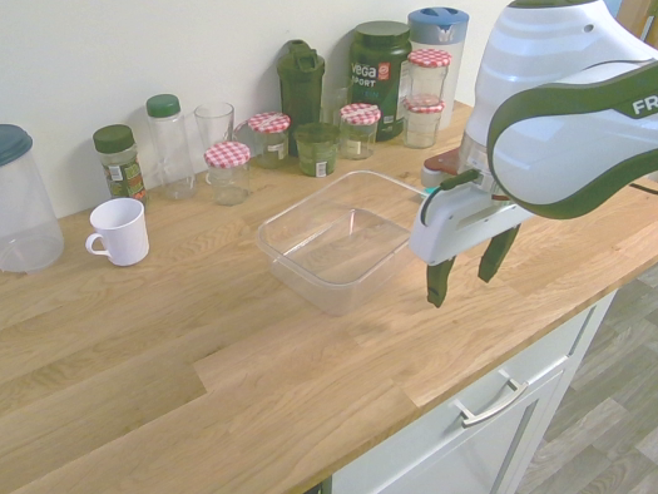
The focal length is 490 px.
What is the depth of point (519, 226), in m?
0.59
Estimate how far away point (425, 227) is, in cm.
50.8
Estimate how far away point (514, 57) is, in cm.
42.4
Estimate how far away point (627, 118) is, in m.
0.30
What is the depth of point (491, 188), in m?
0.49
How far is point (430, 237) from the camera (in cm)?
50.5
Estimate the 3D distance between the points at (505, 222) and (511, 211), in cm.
1.5
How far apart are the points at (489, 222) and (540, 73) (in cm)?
17.4
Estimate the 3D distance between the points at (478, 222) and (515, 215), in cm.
6.5
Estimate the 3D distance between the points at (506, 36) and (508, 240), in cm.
26.5
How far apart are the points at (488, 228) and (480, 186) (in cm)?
6.9
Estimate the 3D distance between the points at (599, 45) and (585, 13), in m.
0.03
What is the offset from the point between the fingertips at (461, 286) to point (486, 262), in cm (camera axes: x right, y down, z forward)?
3.4, -3.0, 0.3
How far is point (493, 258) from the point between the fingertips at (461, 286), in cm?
5.2
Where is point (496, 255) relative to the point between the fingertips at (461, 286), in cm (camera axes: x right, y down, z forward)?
3.8, -4.1, -1.5
